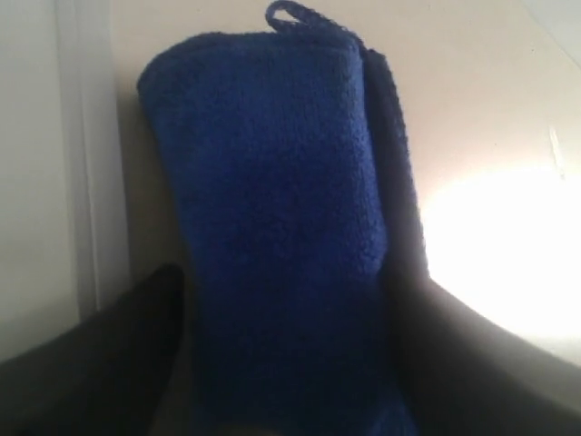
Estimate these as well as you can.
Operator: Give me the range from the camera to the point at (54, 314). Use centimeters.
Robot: That's 11 cm.
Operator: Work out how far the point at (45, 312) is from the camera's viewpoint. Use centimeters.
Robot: It's roughly 11 cm from the lens.
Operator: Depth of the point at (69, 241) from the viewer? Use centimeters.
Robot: Its depth is about 12 cm.
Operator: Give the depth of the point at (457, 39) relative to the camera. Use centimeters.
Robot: It's about 36 cm away.
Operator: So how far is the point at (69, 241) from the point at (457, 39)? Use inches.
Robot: Looks like 13 in.
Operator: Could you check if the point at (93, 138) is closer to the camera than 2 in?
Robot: No.
